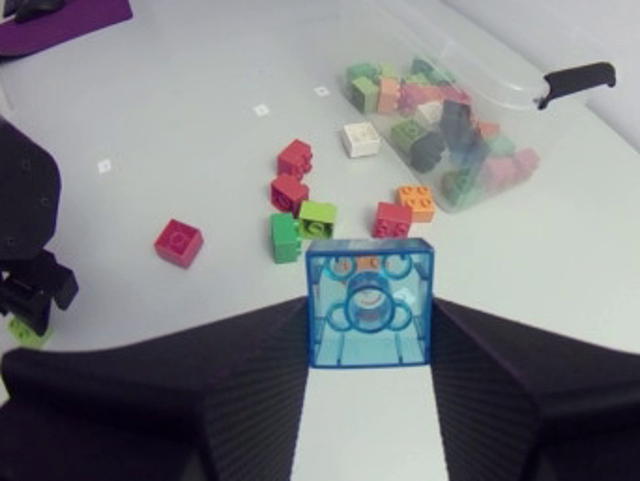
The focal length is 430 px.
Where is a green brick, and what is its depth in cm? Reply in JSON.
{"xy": [283, 225], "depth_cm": 35.2}
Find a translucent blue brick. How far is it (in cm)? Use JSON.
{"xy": [369, 276], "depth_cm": 10.0}
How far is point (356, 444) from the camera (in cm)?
27.2
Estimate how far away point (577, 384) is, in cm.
4.4
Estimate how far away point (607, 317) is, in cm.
36.9
